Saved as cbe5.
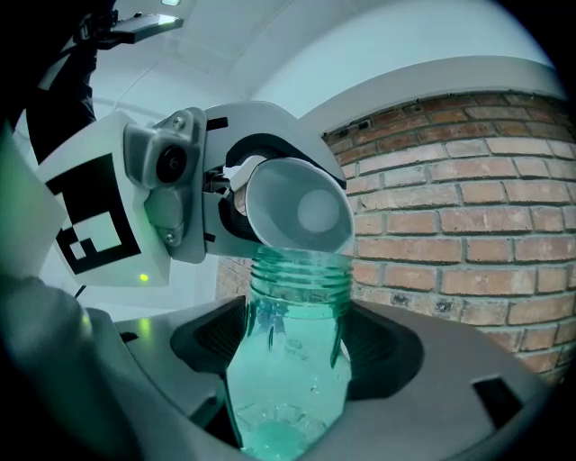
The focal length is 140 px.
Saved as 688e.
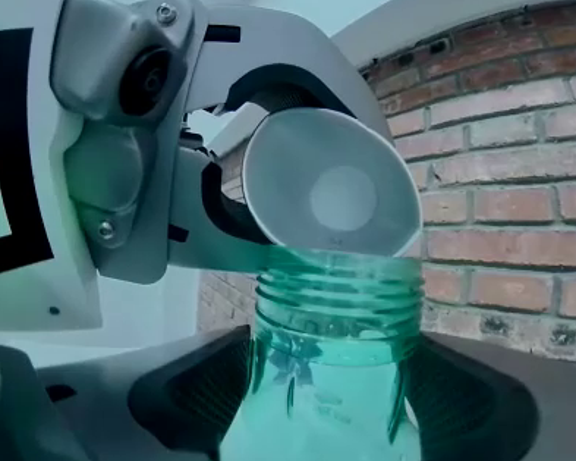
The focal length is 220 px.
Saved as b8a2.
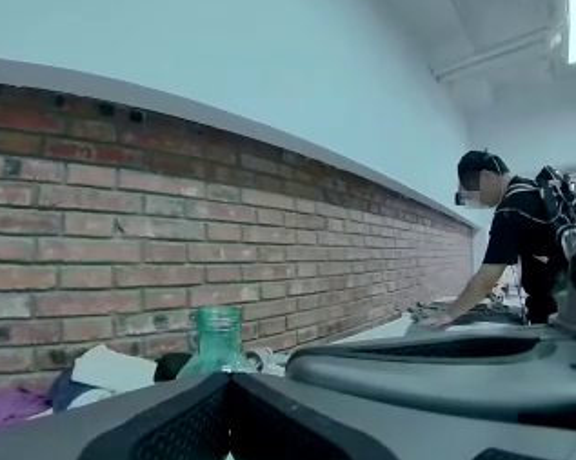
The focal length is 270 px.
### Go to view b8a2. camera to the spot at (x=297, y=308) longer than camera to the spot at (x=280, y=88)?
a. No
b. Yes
b. Yes

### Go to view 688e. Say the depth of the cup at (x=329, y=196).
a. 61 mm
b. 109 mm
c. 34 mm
b. 109 mm

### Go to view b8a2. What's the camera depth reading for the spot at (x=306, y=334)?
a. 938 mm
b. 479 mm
a. 938 mm

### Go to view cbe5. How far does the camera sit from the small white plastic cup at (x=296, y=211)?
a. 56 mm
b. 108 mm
b. 108 mm

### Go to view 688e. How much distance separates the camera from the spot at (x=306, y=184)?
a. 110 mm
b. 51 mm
a. 110 mm

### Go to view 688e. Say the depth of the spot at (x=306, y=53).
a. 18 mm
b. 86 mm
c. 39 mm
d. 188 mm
b. 86 mm

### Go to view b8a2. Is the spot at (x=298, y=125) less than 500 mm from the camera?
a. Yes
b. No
b. No

